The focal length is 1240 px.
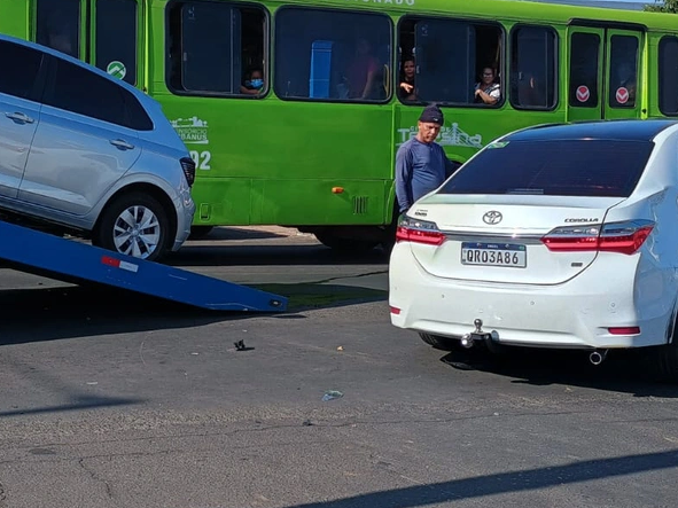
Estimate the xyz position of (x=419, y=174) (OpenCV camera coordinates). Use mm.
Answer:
(707, -700, 11009)

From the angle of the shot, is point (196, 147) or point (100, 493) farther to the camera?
point (196, 147)

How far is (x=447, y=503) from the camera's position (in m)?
5.48

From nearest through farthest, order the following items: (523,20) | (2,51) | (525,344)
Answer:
(525,344) → (2,51) → (523,20)

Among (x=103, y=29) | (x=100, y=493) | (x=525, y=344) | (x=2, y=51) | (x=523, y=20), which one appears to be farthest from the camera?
(x=523, y=20)

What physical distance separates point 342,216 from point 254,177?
1.38m

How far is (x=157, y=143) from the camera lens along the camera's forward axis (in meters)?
10.8

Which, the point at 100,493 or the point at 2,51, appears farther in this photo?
the point at 2,51

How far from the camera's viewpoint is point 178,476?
573 centimetres

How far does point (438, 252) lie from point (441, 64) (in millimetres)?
8790

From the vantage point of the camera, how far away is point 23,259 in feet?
29.2

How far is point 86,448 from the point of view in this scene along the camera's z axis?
617cm

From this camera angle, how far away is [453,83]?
16468 mm

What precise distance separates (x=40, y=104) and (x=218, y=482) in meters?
5.07

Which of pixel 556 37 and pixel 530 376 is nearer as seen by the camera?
pixel 530 376

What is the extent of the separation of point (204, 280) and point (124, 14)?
16.0 ft

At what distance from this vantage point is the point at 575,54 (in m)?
17.5

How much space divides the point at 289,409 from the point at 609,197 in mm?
2323

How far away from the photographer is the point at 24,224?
10.3m

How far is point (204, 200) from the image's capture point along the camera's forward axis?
571 inches

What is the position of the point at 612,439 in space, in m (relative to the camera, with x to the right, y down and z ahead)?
(1.45, 0.99, 6.69)

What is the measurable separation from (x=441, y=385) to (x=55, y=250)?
10.2 feet

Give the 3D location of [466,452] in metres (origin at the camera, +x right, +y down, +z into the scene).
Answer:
(0.64, 1.00, 6.32)
